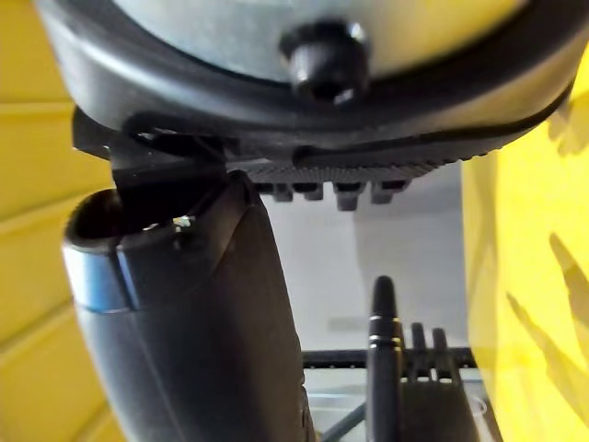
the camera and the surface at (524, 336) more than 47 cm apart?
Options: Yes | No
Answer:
No
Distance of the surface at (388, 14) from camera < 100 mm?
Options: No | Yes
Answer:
Yes
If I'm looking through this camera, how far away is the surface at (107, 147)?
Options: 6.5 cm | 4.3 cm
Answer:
6.5 cm
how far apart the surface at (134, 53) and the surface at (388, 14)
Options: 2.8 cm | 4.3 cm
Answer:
4.3 cm
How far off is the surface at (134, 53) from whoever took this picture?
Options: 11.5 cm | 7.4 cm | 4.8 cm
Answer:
4.8 cm
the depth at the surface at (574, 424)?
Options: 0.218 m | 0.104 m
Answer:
0.218 m
